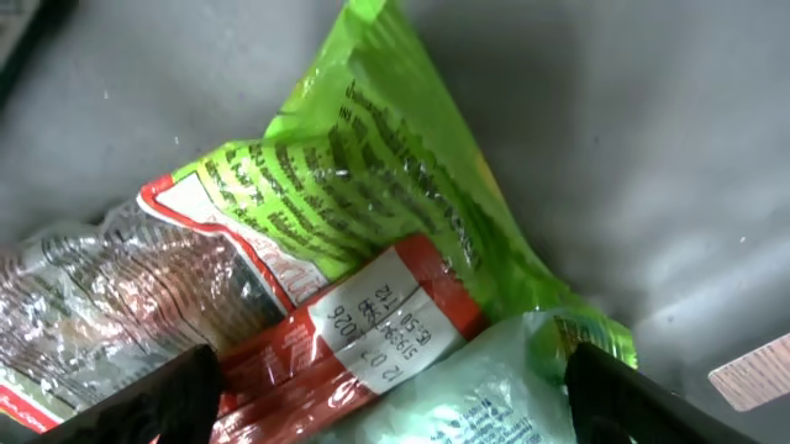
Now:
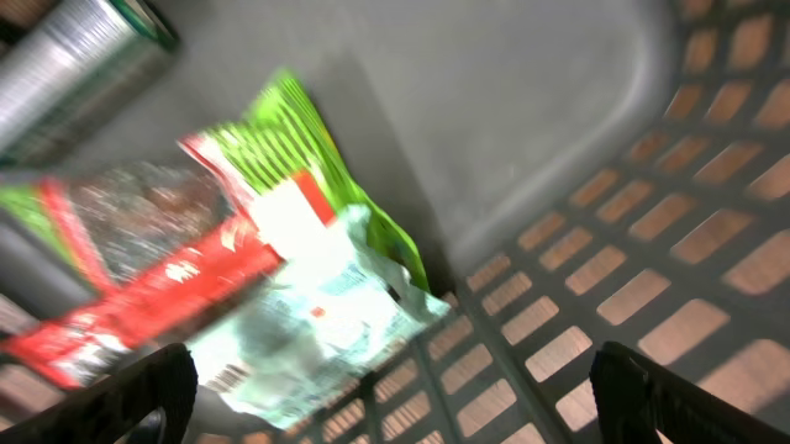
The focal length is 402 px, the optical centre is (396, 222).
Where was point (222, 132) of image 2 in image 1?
[217, 167]
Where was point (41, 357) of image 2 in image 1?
out of view
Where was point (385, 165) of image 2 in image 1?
[561, 171]
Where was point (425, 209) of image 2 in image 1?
[629, 243]
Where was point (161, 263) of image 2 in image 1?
hidden
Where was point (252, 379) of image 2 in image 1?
out of view
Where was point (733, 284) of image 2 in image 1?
out of view
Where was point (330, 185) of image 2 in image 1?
[472, 261]
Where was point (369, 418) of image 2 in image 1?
out of view
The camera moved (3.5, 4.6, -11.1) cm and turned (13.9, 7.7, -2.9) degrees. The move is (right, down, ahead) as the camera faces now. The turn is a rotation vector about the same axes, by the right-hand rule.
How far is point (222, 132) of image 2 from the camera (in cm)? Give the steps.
Same point in image 1: (217, 167)
Lens distortion: small
With the camera's turn undone = (217, 167) rotated by (-13.9, -7.7, 2.9) degrees = (150, 254)
Disparity in y = 254 - 132 = 122 px
Pixels from centre = 254 - 222 = 32 px
Depth = (focal length · move down - pixels from centre · move ahead) / disparity = (402 · 4.6 - 32 · (-11.1)) / 122 = (1849.2 - (-355.2)) / 122 = 2204.4 / 122 = 18.1 cm
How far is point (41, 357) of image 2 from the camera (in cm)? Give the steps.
Same point in image 1: out of view, so can't triangulate
Depth ≈ 18.3 cm
